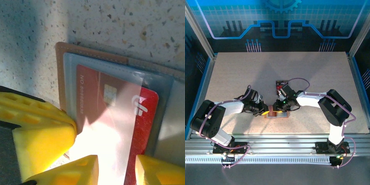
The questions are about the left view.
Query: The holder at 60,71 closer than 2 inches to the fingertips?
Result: no
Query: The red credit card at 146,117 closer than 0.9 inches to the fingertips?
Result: no
